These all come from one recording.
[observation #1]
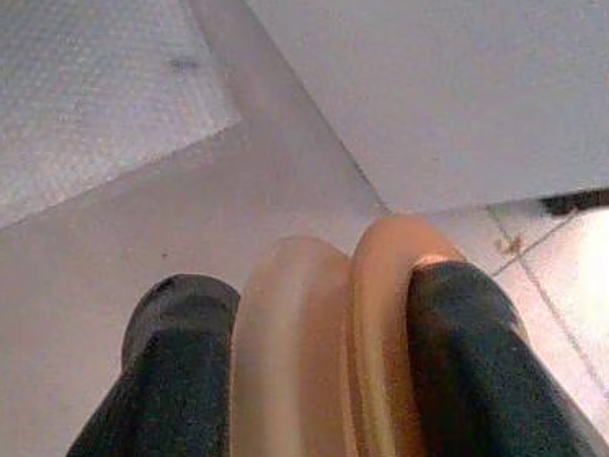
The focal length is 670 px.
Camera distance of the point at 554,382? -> about 6.8 centimetres
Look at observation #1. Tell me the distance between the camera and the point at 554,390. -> about 6.6 centimetres
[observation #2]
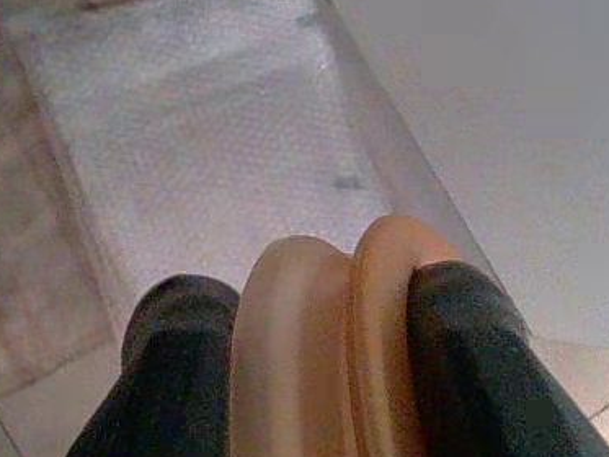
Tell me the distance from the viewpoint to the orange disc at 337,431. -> about 7.0 centimetres
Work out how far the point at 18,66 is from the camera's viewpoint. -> about 63.2 centimetres
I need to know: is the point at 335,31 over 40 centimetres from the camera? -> yep
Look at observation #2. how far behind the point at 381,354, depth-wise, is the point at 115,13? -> about 56.8 centimetres
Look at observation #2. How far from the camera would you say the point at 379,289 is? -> about 8.9 centimetres
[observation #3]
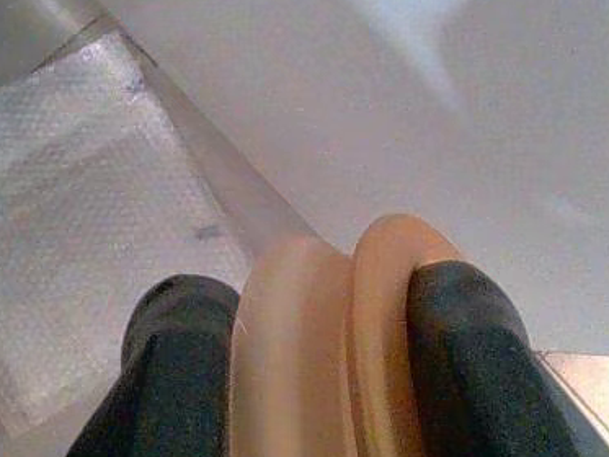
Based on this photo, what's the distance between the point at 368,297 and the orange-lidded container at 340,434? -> about 2.1 centimetres
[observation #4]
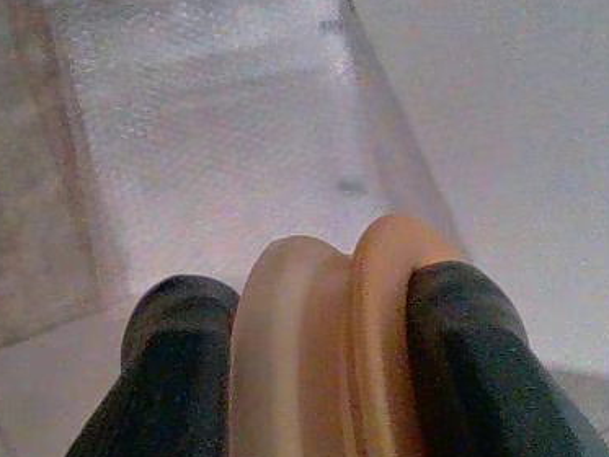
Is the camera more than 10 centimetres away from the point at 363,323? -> nope
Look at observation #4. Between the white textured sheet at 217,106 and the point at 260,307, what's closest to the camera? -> the point at 260,307
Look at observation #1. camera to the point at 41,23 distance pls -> about 59.6 centimetres
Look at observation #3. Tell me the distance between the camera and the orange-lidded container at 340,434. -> about 6.8 centimetres
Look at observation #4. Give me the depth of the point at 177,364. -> about 6.9 centimetres
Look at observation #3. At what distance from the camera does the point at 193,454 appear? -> about 5.9 centimetres
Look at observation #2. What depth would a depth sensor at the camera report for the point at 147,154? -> about 63.9 centimetres
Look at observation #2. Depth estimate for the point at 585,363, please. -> about 70.1 centimetres
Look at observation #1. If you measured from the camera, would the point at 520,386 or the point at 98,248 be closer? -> the point at 520,386
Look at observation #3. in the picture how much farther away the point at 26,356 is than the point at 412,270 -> about 53.3 centimetres
